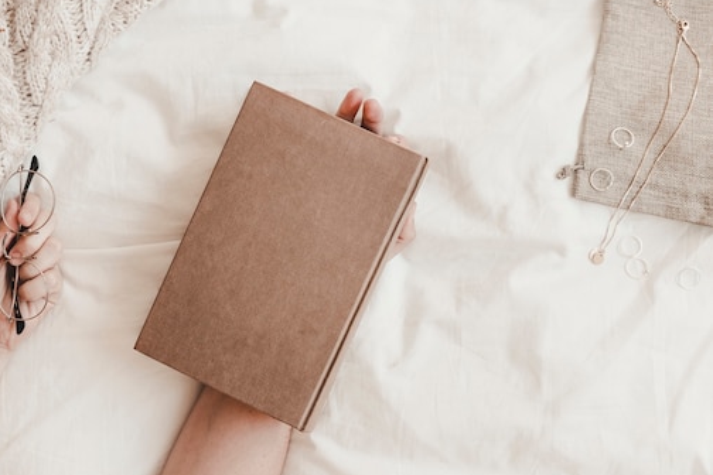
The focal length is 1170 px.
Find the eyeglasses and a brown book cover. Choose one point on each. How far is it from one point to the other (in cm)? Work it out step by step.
Eyeglasses: pixel (12, 238), depth ≈ 91.3 cm
Brown book cover: pixel (280, 256), depth ≈ 83.3 cm
Offset across the image ≈ 21.0 cm
Depth offset = 91.3 - 83.3 = 8.0 cm
Distance = √(offset across the image² + depth offset²) = √(21.0² + 8.0²) = 22.5 cm
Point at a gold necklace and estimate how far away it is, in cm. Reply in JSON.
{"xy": [623, 201], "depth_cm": 90.4}
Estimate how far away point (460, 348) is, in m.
0.90
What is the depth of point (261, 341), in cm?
83.5
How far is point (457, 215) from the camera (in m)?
0.91
